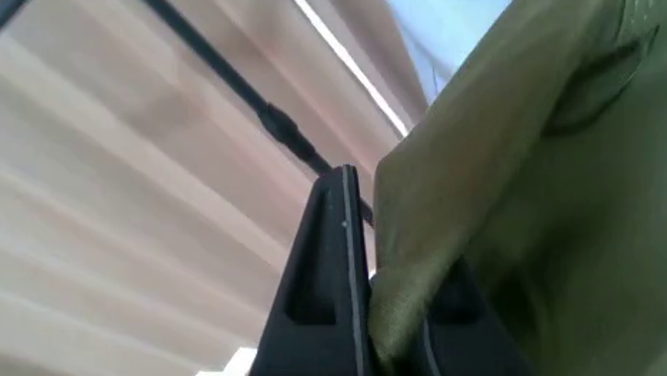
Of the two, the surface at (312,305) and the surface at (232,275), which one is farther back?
The surface at (232,275).
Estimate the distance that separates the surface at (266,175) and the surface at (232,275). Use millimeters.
About 357 mm.
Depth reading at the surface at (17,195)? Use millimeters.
About 947 mm.
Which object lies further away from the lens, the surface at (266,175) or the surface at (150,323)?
The surface at (150,323).
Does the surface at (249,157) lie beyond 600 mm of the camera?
Yes.
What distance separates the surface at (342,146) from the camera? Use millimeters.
About 1026 mm.
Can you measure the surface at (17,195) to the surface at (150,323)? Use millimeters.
About 542 mm.
